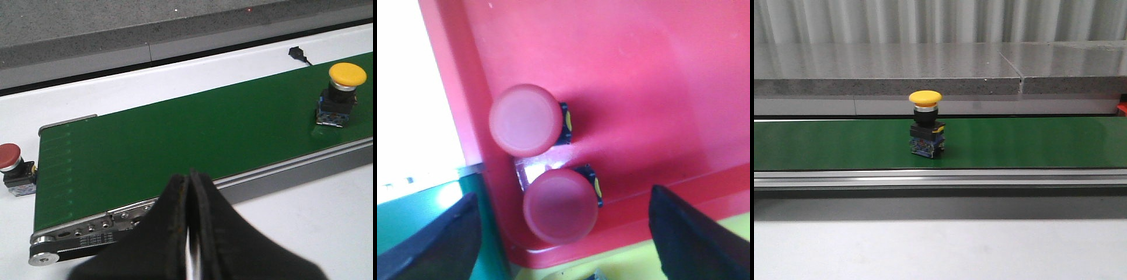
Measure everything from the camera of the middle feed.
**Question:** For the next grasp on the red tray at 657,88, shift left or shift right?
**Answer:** right

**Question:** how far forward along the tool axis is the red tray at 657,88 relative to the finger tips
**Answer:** roughly 10.2 centimetres

